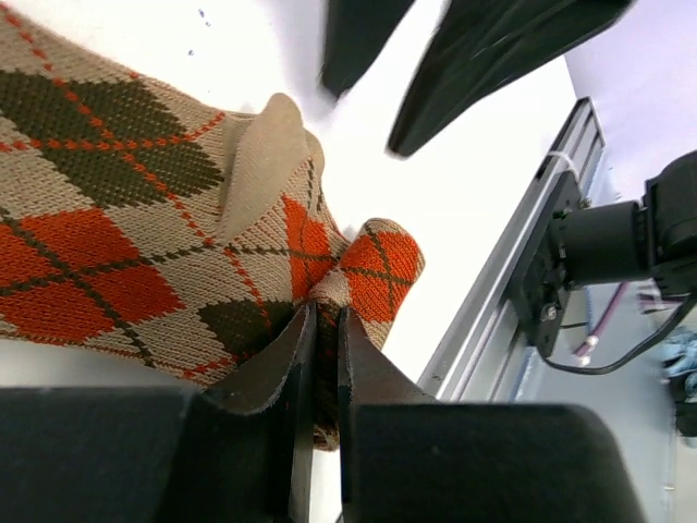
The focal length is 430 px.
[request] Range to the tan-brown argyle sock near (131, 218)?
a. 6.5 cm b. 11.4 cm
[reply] b
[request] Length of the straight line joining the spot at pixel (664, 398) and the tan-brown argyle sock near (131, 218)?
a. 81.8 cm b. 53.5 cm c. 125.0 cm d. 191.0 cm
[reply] a
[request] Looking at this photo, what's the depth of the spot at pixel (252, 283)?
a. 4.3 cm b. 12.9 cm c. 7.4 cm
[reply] b
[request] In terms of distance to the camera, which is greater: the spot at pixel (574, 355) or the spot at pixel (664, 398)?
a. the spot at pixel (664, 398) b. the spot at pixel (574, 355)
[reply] a
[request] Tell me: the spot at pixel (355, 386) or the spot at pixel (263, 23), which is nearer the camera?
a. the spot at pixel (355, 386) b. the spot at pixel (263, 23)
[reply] a
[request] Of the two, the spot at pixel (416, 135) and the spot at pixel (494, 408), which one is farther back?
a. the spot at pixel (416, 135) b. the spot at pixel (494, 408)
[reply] a
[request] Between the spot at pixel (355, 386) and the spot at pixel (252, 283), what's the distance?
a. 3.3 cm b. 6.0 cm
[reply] b
